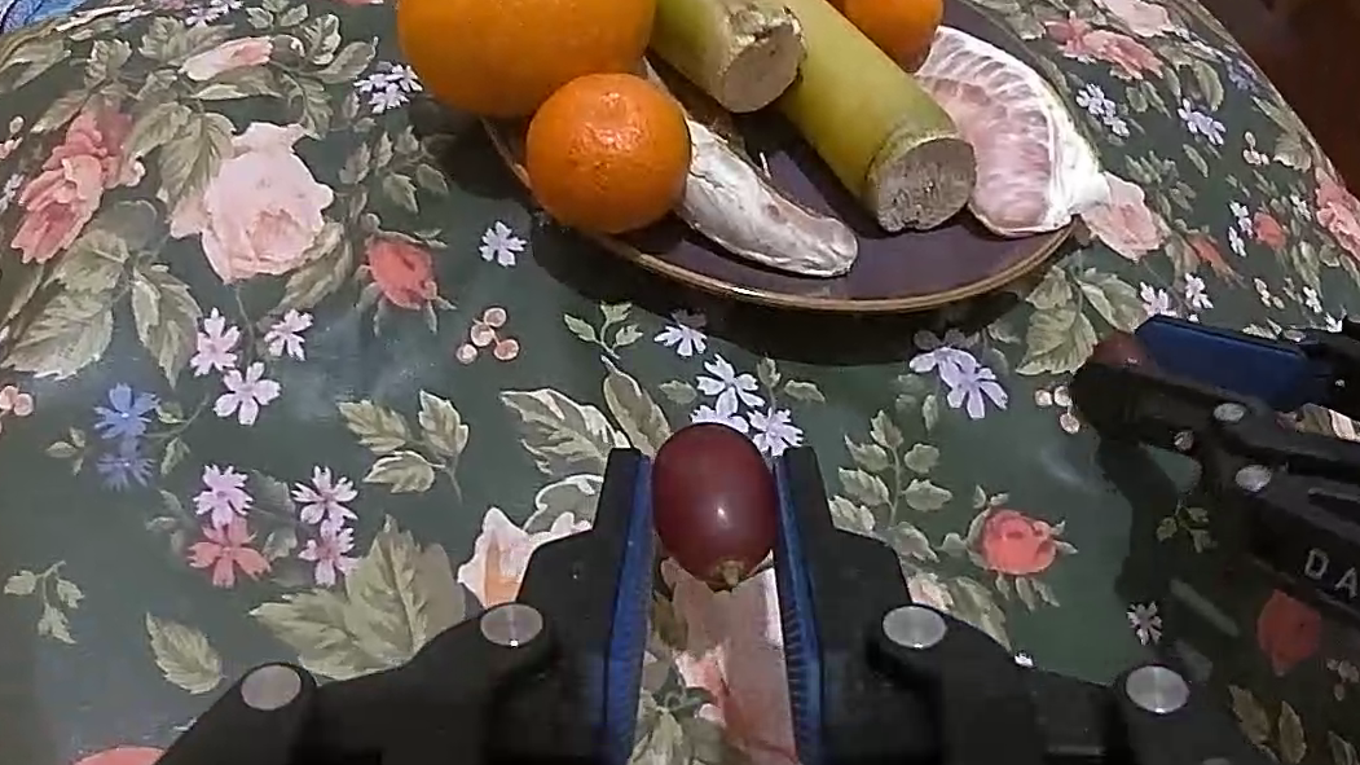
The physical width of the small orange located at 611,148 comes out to 3.6 cm.
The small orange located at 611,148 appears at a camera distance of 16.5 cm.
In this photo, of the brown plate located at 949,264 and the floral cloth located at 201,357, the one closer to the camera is the floral cloth.
